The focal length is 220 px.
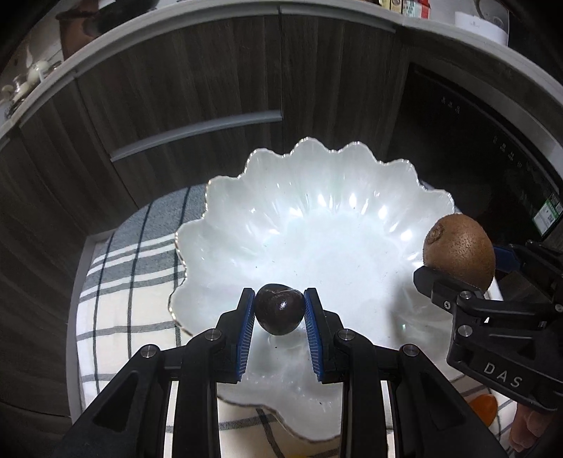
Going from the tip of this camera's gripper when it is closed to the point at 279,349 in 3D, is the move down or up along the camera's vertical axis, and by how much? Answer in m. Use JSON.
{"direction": "down", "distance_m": 0.059}

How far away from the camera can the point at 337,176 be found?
0.247m

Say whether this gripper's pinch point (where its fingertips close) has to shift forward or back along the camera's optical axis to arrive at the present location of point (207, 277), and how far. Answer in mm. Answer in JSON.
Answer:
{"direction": "forward", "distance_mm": 43}

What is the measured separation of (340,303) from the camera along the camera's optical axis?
0.634ft

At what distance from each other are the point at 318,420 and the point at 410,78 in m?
0.795

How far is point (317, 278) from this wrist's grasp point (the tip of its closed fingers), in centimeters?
8.8

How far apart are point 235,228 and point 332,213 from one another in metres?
0.114

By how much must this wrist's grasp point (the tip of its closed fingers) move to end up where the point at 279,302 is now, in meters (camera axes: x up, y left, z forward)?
(0.004, -0.001, -0.025)

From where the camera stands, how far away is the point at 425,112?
1.467 feet

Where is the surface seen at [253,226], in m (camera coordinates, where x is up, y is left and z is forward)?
(0.014, 0.027, 0.227)

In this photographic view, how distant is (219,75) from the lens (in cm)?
44.0

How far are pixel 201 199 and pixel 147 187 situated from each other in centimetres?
55.0

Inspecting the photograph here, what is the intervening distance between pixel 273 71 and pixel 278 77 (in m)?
0.026

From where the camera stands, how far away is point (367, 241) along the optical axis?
9.11 inches

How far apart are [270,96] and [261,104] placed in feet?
0.125

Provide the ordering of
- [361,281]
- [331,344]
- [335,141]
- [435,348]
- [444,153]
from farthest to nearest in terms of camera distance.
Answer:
1. [335,141]
2. [444,153]
3. [361,281]
4. [435,348]
5. [331,344]

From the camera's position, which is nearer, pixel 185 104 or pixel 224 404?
pixel 224 404

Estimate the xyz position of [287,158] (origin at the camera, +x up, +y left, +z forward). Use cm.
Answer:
(9.4, -1.0, 23.6)

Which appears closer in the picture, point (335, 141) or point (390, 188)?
point (390, 188)

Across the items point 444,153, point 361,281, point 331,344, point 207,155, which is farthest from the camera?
point 207,155

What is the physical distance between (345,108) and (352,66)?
0.500 feet

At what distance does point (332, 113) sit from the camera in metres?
0.595

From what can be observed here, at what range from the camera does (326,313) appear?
9.2cm

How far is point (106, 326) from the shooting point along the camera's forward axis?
0.178 m

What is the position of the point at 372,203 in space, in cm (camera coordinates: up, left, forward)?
(4.3, -11.4, 24.2)

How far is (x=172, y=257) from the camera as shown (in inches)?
9.22

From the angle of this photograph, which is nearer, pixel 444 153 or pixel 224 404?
pixel 224 404
